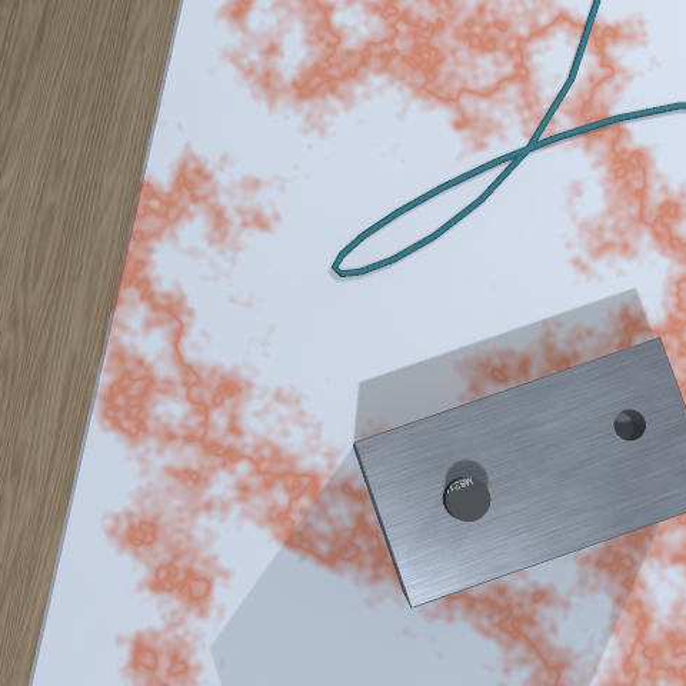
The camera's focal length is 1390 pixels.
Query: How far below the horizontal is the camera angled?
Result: About 85°.
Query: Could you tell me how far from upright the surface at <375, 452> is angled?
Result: About 90°.
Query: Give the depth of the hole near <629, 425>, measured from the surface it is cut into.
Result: About 1in.
